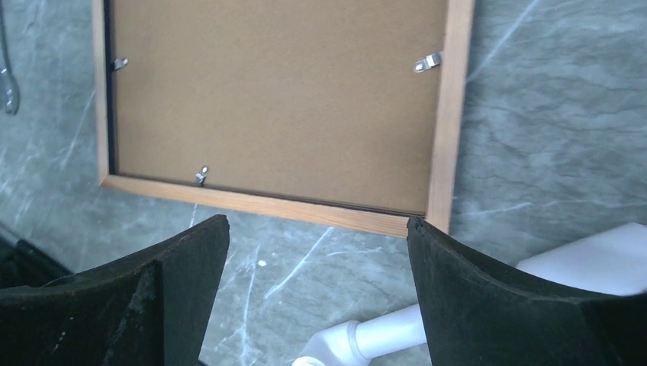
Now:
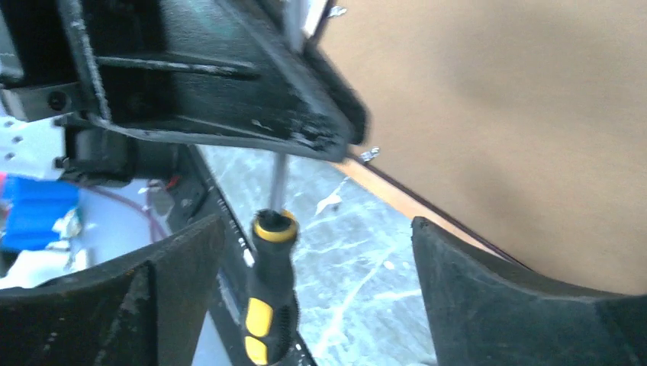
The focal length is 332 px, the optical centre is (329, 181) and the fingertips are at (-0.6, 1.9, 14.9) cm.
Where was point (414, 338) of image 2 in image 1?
[309, 313]
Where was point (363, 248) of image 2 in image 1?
[236, 260]
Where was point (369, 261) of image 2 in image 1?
[246, 268]
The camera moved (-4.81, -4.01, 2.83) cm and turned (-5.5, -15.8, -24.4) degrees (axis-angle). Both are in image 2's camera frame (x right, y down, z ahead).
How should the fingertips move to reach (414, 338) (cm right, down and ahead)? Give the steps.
Match in image 1: (309, 313)
Lens distortion: small
With the camera's turn undone = (309, 313) rotated by (5.5, 15.8, 24.4) degrees = (353, 278)
Shift in x = 353 - 414 = -61 px
Pixels from centre = 353 - 329 = 24 px
Depth = (focal length * move right - pixels from centre * move ahead) / shift = (332 * (-4.81) - 24 * 2.83) / (-61) = (-1596.92 - 67.92) / (-61) = -1664.84 / (-61) = 27.3 cm
Right of the camera = (x - centre x) * depth / focal length = (414 - 329) * 27.3 / 332 = 7.0 cm
Down from the camera = (y - centre y) * depth / focal length = (338 - 181) * 27.3 / 332 = 12.9 cm
From the fingertips = (right, down, depth) - fingertips = (7.0, 12.9, 27.3) - (-0.6, 1.9, 14.9) = (7.6, 11.0, 12.4) cm
If I closed now, would that point be between the fingertips? no
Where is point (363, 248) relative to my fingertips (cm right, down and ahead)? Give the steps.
Match in image 1: (236, 260)
Lens distortion: small
With the camera's turn undone = (236, 260) rotated by (5.5, 15.8, 24.4) degrees = (312, 201)
Shift in x = 312 - 363 = -51 px
Pixels from centre = 312 - 329 = -17 px
Depth = (focal length * move right - pixels from centre * move ahead) / shift = (332 * (-4.81) - (-17) * 2.83) / (-51) = (-1596.92 - (-48.11)) / (-51) = -1548.81 / (-51) = 30.4 cm
Right of the camera = (x - centre x) * depth / focal length = (363 - 329) * 30.4 / 332 = 3.1 cm
Down from the camera = (y - centre y) * depth / focal length = (248 - 181) * 30.4 / 332 = 6.1 cm
From the fingertips = (right, down, depth) - fingertips = (3.1, 6.1, 30.4) - (-0.6, 1.9, 14.9) = (3.7, 4.2, 15.5) cm
If I closed now, would that point be between the fingertips? no
